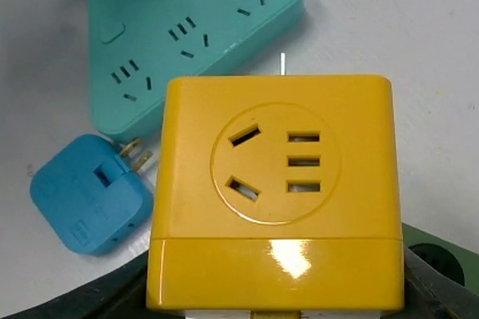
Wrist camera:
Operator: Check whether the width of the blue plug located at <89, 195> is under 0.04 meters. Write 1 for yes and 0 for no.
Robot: 0
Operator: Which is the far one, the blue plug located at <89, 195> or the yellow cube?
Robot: Probably the blue plug.
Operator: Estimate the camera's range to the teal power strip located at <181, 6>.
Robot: About 0.266 meters.
